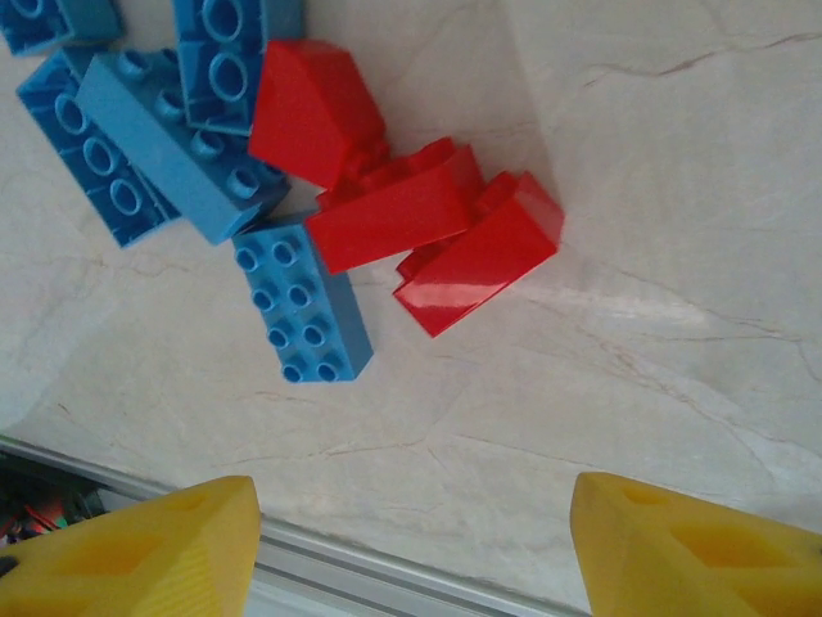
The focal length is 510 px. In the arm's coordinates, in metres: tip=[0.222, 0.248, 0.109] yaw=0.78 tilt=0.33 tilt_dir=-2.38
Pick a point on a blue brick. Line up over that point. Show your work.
Blue brick: pixel (126, 202)
Going straight down, the gripper lands at: (501, 291)
Error right in the picture ≈ -0.139 m
Error up in the picture ≈ 0.029 m
Picture right, in the arm's axes = (cos(yaw), sin(yaw)) = (cos(0.78), sin(0.78)) = (0.711, 0.703)
Picture up, in the arm's axes = (-sin(yaw), cos(yaw)) = (-0.703, 0.711)
Move = error right * picture right + error up * picture up = -0.139 * (0.711, 0.703) + 0.029 * (-0.703, 0.711) = (-0.119, -0.077) m
Goal = tip + move = (0.222, 0.248) + (-0.119, -0.077) = (0.103, 0.171) m
Length of the move = sqrt((-0.119)^2 + (-0.077)^2) = 0.142 m
Already lined up (within 0.02 m)? 0.142 >= 0.02, so no
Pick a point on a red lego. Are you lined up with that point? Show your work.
Red lego: pixel (455, 275)
Going straight down, the gripper lands at: (501, 291)
Error right in the picture ≈ -0.009 m
Error up in the picture ≈ 0.018 m
Picture right, in the arm's axes = (cos(yaw), sin(yaw)) = (cos(0.78), sin(0.78)) = (0.711, 0.703)
Picture up, in the arm's axes = (-sin(yaw), cos(yaw)) = (-0.703, 0.711)
Move = error right * picture right + error up * picture up = -0.009 * (0.711, 0.703) + 0.018 * (-0.703, 0.711) = (-0.019, 0.006) m
Goal = tip + move = (0.222, 0.248) + (-0.019, 0.006) = (0.203, 0.254) m
Length of the move = sqrt((-0.019)^2 + 0.006^2) = 0.01992 m
Lined up (within 0.02 m)? 0.01992 < 0.02, so yes
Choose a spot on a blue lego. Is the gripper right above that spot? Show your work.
Blue lego: pixel (312, 318)
Going straight down, the gripper lands at: (501, 291)
Error right in the picture ≈ -0.066 m
Error up in the picture ≈ -0.011 m
Picture right, in the arm's axes = (cos(yaw), sin(yaw)) = (cos(0.78), sin(0.78)) = (0.711, 0.703)
Picture up, in the arm's axes = (-sin(yaw), cos(yaw)) = (-0.703, 0.711)
Move = error right * picture right + error up * picture up = -0.066 * (0.711, 0.703) + (-0.011) * (-0.703, 0.711) = (-0.039, -0.054) m
Goal = tip + move = (0.222, 0.248) + (-0.039, -0.054) = (0.183, 0.194) m
Length of the move = sqrt((-0.039)^2 + (-0.054)^2) = 0.067 m
Lined up (within 0.02 m)? 0.067 >= 0.02, so no
